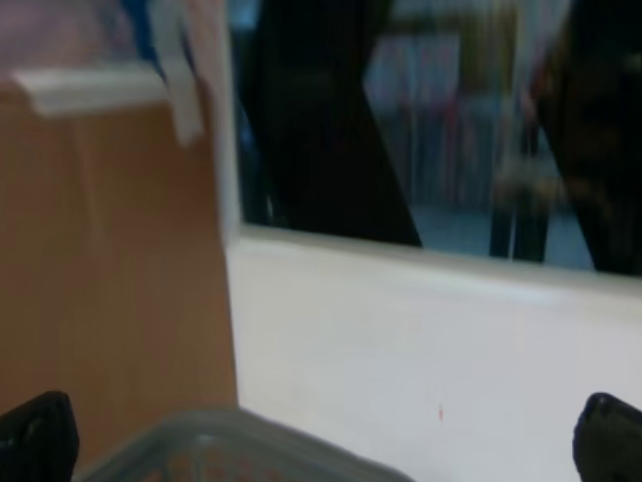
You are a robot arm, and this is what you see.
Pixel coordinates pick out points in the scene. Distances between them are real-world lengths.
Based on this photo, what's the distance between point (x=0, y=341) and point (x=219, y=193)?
0.346 m
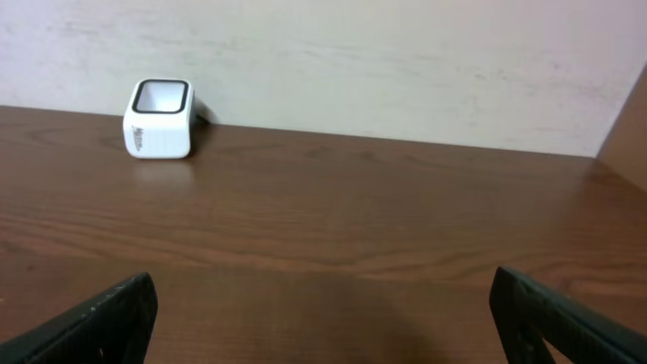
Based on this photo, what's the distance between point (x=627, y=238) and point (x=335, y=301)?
0.392 m
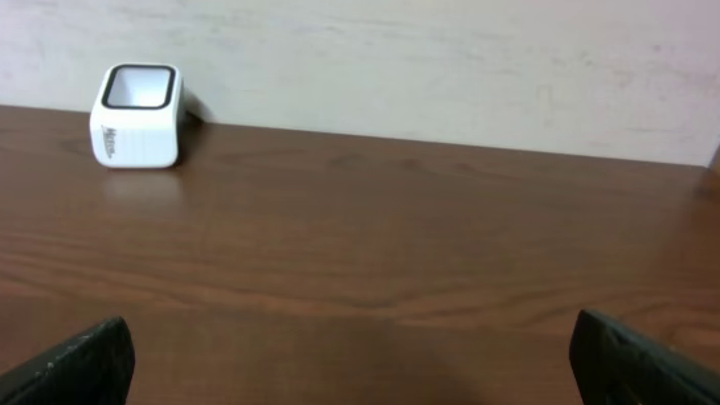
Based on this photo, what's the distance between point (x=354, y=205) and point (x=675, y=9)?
0.476 m
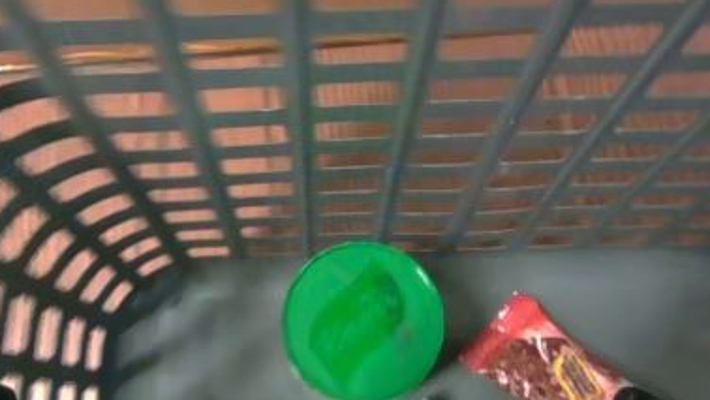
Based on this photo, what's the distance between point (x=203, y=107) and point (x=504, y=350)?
0.203 m
